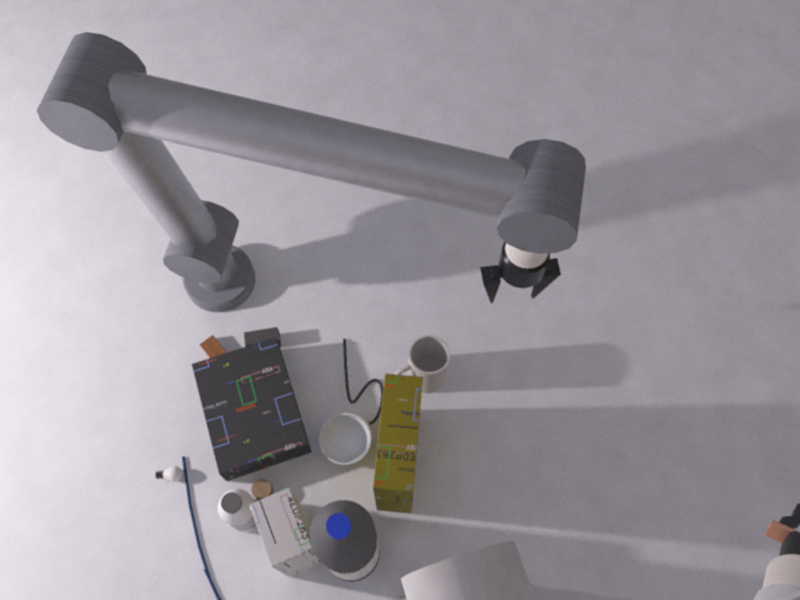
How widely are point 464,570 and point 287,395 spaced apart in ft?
2.24

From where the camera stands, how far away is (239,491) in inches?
45.65

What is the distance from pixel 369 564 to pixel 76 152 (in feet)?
3.34

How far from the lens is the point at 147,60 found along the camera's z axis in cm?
163.3

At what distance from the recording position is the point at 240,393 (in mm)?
1262

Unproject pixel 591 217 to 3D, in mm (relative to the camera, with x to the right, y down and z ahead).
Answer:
(372, -160, 1471)

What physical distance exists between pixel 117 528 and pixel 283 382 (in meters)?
0.35

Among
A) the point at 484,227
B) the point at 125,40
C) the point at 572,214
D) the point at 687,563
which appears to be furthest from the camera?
the point at 125,40

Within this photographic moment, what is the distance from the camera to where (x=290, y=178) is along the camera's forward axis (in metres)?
1.51

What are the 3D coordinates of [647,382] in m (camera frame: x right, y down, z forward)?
(0.436, 0.145, 1.332)

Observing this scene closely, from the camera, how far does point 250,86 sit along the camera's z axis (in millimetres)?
1603

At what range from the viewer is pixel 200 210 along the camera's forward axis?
1177 mm

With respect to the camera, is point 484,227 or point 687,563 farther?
point 484,227

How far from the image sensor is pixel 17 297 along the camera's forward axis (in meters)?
1.40

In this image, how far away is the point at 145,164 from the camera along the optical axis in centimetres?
102.7

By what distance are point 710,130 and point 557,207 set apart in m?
0.84

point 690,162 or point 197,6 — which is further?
point 197,6

